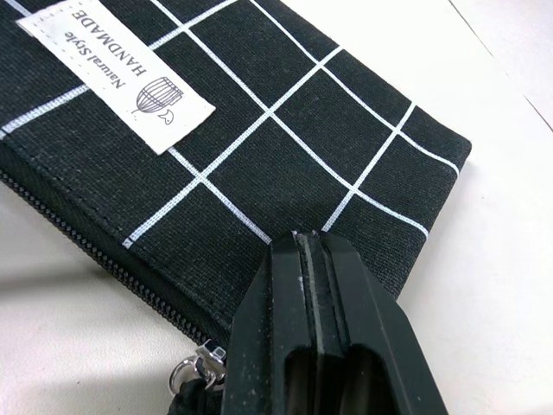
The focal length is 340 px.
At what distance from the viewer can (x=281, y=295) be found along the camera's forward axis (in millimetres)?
64

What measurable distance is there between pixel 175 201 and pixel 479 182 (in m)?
0.135

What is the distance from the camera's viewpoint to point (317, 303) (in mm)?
64

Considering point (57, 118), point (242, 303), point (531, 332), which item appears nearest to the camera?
point (242, 303)

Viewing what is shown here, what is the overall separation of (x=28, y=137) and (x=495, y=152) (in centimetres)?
19.1

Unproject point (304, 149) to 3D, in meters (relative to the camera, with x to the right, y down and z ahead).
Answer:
(0.011, -0.019, 0.114)

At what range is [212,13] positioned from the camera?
0.128 meters

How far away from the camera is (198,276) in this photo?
3.38 inches

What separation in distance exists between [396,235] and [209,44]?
0.299ft

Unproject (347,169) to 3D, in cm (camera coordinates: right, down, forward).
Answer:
(2.6, -1.3, 11.6)

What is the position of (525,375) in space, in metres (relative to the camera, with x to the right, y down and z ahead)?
(0.088, 0.059, 0.117)

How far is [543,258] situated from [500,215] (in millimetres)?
24

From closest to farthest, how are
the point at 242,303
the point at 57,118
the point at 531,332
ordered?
the point at 242,303 < the point at 57,118 < the point at 531,332

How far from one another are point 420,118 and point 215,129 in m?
0.086

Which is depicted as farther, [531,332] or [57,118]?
[531,332]

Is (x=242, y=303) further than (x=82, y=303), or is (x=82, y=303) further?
(x=82, y=303)

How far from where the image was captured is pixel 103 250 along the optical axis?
8.6 centimetres

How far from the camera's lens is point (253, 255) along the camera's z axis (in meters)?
0.093

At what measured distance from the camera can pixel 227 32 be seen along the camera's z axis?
0.407ft

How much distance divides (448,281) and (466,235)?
0.077ft

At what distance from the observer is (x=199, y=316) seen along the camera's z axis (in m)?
0.085

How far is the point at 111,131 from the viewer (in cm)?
9.3
